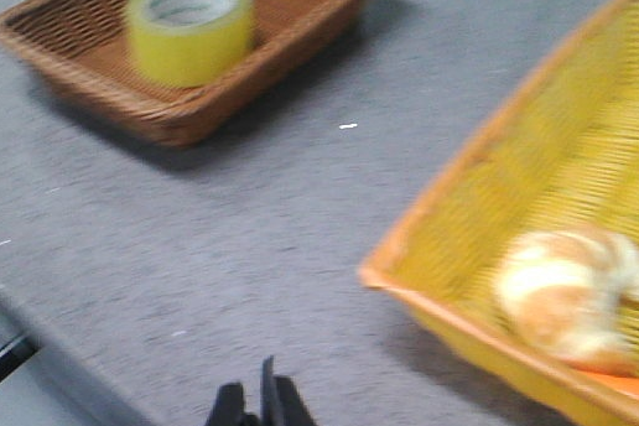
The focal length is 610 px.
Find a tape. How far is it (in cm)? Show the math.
Location: (177, 34)
Edge pixels: (128, 32), (253, 32)
Apparent span = 253 - 128 = 125 px
True span: about 10.9 cm
Depth = focal length * true span / apparent span = 610 * 10.9 / 125 = 53.2 cm
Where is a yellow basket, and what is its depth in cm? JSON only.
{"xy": [556, 159], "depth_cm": 44.8}
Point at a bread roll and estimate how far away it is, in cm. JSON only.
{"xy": [562, 281], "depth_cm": 31.6}
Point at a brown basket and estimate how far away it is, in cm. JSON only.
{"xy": [65, 31], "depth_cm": 58.1}
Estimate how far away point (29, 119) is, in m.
0.553
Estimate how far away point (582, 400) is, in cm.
26.8
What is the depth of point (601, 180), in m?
0.441
